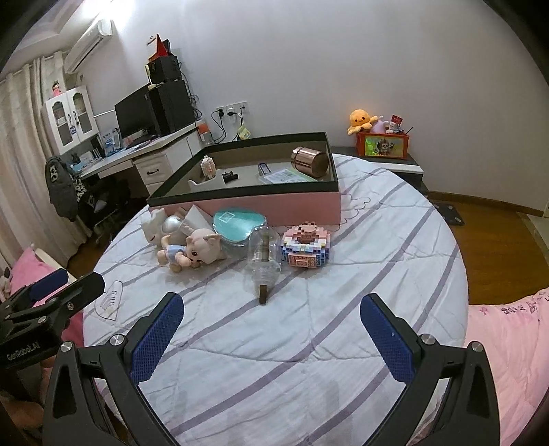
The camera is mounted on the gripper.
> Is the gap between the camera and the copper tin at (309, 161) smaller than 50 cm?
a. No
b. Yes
b
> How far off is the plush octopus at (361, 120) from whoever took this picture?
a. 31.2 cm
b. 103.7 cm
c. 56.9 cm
b
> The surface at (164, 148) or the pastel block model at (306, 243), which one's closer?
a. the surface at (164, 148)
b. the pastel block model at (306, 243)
b
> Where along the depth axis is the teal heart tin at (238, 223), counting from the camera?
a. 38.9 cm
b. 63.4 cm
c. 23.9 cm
c
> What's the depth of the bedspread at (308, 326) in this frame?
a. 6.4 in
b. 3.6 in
a
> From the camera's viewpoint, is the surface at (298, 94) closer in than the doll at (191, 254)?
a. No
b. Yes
a
